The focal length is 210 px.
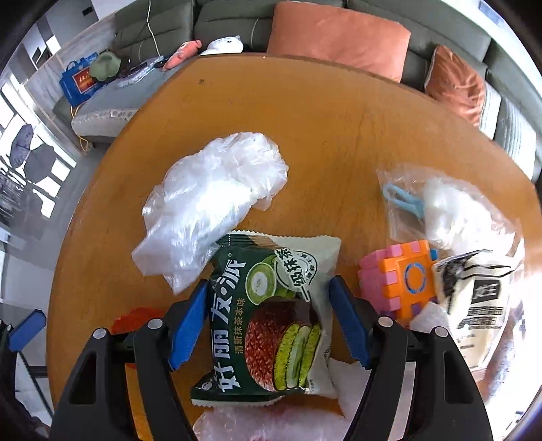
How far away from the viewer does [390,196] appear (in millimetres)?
142

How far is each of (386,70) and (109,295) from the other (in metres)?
0.95

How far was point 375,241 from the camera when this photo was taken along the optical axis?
132mm

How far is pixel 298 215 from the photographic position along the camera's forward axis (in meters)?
0.14

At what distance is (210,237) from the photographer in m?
0.10

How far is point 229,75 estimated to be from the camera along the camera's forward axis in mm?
208

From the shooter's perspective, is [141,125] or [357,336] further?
[141,125]

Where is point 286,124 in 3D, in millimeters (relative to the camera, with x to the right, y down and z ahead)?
(14, -94, 170)

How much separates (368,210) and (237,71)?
0.767 ft

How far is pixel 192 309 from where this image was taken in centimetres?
8.4

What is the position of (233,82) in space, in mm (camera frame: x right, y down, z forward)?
(-44, -175, 201)

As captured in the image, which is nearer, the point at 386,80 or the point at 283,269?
the point at 283,269

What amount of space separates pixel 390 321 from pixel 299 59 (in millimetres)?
311

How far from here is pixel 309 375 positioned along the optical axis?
8.2 centimetres

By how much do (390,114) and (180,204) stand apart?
225 mm

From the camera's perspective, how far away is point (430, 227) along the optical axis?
0.12 meters

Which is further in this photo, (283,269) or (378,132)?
(378,132)

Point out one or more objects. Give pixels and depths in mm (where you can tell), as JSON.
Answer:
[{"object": "crumpled clear plastic bag", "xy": [210, 200]}, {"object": "blue clip", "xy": [413, 205], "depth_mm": 131}, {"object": "round wooden table", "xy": [322, 129], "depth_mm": 167}]
